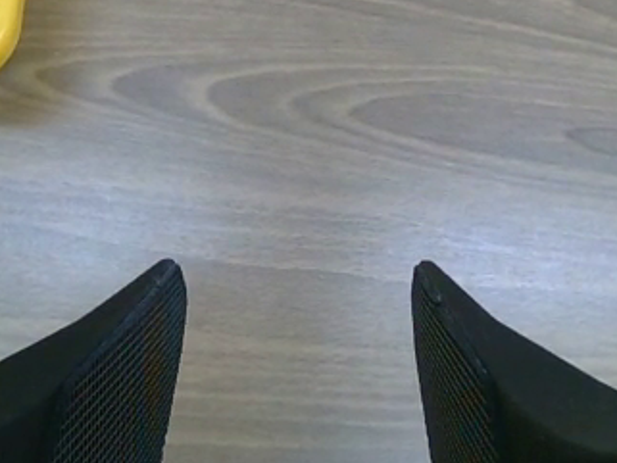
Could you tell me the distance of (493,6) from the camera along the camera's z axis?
0.315 m

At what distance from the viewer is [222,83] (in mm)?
292

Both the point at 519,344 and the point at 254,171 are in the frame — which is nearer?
the point at 519,344

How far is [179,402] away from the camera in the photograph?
0.282 metres

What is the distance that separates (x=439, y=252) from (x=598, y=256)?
0.071 metres

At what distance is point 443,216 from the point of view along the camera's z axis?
0.305 metres

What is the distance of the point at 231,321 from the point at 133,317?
175mm

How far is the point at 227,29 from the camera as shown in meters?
0.294

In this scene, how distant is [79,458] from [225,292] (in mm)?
200

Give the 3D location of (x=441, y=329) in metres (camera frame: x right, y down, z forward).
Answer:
(0.019, 0.014, 0.109)

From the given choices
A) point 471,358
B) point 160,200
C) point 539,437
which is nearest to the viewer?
point 539,437

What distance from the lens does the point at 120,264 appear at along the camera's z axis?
281 mm

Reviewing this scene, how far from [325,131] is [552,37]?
0.110m

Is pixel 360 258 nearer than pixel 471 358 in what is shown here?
No

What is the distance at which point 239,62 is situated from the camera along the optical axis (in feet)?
0.963

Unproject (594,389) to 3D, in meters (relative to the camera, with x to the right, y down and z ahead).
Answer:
(0.032, 0.018, 0.085)

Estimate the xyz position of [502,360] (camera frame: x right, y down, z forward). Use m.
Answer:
(0.024, 0.016, 0.094)

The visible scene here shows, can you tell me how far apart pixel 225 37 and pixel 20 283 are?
0.120 m

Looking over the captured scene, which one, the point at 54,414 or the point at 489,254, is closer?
the point at 54,414

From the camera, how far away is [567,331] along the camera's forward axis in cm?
31.1

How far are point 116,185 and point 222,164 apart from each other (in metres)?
0.040

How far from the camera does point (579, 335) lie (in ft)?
1.024

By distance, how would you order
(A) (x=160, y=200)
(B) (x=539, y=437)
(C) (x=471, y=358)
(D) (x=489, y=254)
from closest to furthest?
1. (B) (x=539, y=437)
2. (C) (x=471, y=358)
3. (A) (x=160, y=200)
4. (D) (x=489, y=254)
